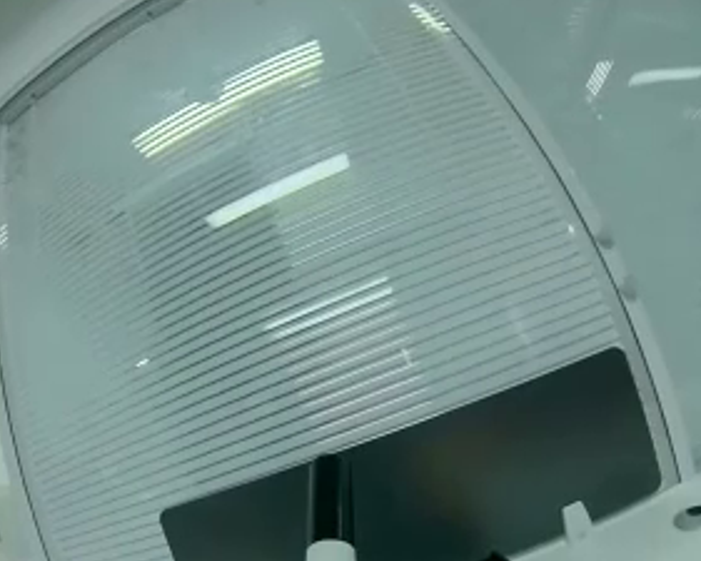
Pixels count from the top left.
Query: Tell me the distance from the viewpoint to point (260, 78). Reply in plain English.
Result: 82.8 centimetres.
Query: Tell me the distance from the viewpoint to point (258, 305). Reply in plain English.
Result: 64.7 centimetres.
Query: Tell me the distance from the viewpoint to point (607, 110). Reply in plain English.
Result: 68.2 centimetres.
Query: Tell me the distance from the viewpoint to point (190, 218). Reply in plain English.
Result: 72.9 centimetres.
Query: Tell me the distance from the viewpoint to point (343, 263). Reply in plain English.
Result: 65.0 centimetres.
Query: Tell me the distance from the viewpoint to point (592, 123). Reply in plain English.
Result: 67.4 centimetres.
